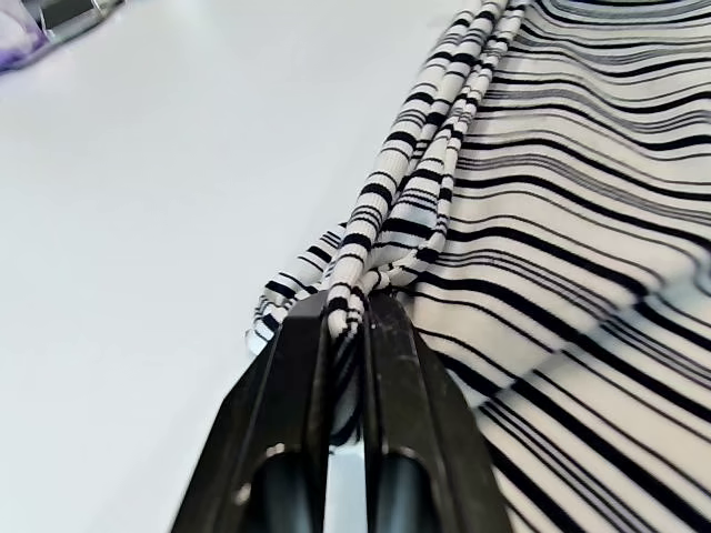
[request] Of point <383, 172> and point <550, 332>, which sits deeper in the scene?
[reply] point <383, 172>
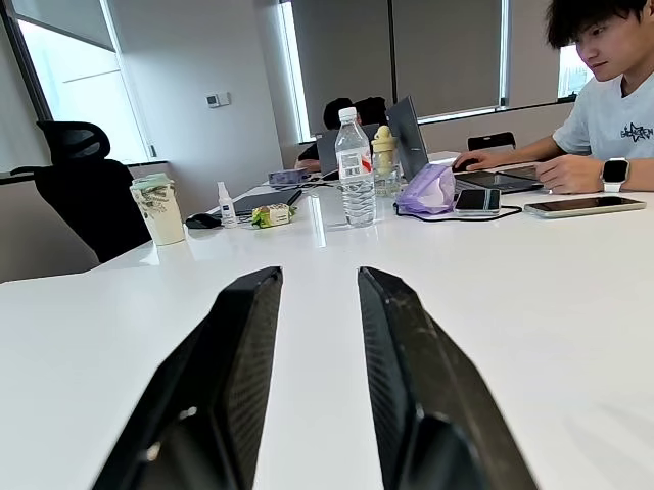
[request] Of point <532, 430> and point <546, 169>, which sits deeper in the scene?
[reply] point <546, 169>
